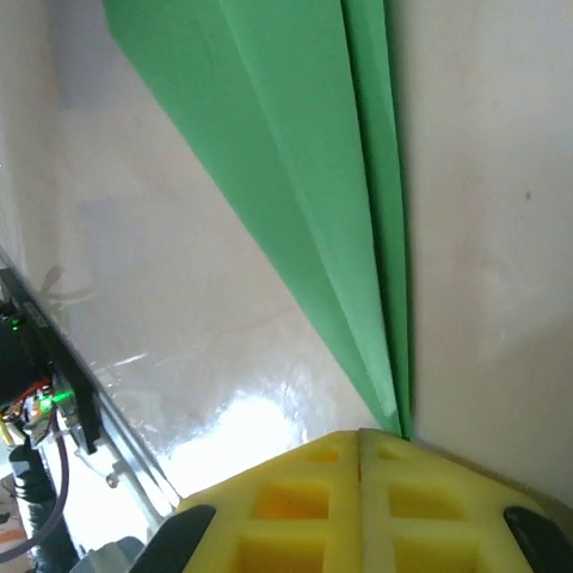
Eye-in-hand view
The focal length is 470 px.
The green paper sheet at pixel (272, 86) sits 0.071 m from the gripper's fingertips.
